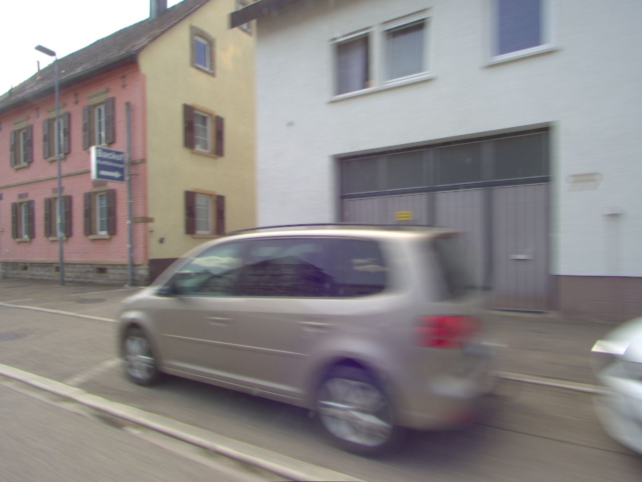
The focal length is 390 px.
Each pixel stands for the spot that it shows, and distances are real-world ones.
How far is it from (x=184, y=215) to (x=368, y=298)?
13.0 meters

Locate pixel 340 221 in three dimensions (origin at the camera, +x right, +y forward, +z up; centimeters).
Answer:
(46, 951, 45)

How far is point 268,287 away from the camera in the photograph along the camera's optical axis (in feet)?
11.9

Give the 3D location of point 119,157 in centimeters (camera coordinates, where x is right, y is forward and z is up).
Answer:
(-658, 1281, 261)

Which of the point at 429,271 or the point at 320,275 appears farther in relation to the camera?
the point at 320,275

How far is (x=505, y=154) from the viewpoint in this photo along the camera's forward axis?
7.72m

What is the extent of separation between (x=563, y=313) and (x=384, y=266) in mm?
5015

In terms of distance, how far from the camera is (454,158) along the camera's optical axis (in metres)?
8.17

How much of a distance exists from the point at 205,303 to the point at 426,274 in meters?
2.03

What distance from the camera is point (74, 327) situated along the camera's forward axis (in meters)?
7.40

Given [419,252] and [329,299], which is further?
[329,299]

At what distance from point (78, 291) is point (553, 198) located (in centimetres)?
1354

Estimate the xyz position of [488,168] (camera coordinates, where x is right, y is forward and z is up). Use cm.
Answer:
(328, 783, 137)

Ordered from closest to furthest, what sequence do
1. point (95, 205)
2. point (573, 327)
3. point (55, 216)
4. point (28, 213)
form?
point (573, 327) → point (95, 205) → point (55, 216) → point (28, 213)

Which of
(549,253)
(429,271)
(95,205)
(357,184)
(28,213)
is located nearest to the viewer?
(429,271)

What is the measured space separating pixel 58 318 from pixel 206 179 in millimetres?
8133

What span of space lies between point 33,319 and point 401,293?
8.85m

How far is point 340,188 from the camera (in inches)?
374

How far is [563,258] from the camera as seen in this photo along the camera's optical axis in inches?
272

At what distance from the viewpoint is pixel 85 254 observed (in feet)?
48.5

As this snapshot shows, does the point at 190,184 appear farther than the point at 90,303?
Yes

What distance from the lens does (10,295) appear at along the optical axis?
11966 millimetres

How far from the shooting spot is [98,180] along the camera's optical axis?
40.0ft
